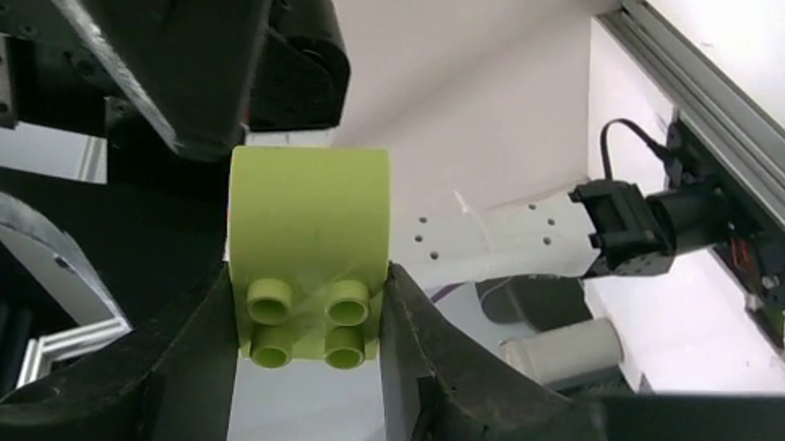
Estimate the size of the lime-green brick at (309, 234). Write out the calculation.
Physical size ≈ 4.5 cm
Edge pixels: (309, 148), (309, 359)
Apparent size = 359 - 148 = 211 px
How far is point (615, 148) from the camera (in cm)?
81.2
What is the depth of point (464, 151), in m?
0.89
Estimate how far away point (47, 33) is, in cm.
20.4
